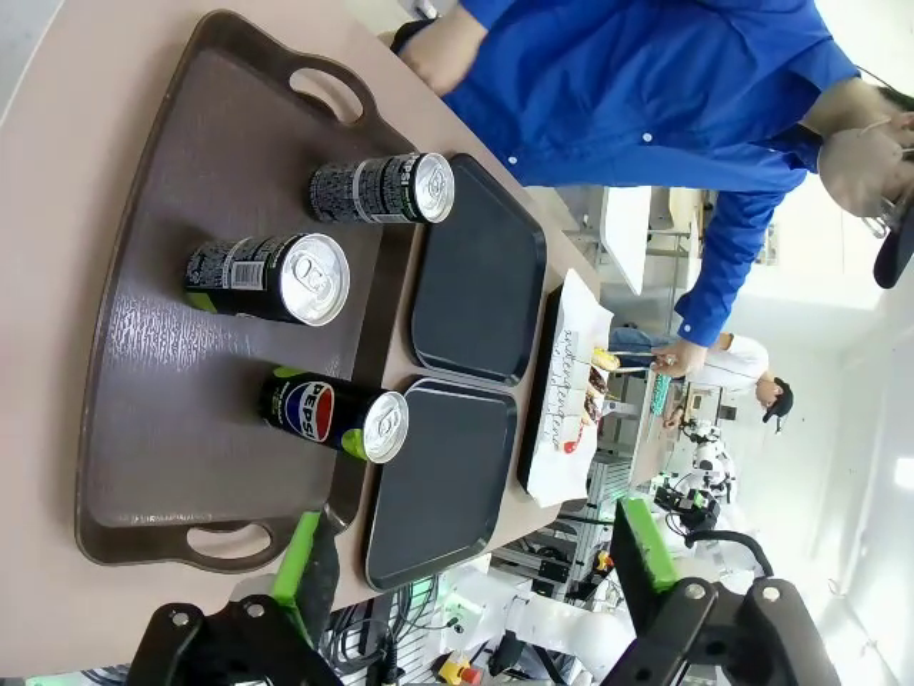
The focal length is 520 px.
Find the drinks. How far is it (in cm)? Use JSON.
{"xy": [273, 276], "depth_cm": 26.0}
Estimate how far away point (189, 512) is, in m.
0.344
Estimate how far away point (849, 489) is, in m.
2.941
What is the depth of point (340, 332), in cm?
46.8
